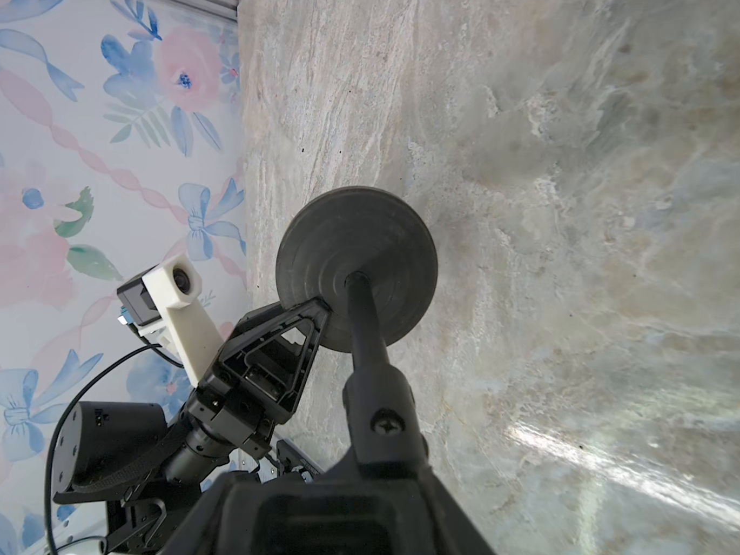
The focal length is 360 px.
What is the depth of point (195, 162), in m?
0.721
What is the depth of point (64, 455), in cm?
25.3
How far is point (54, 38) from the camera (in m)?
0.583
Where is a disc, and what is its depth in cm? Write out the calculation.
Location: (356, 231)
Opposite edges: (303, 208), (413, 327)
Span in the image = sqrt((413 - 303)^2 + (327 - 208)^2) = 162 px
Actual span ≈ 10.4 cm
Depth = focal length * actual span / span in the image = 360 * 10.4 / 162 = 23.1 cm
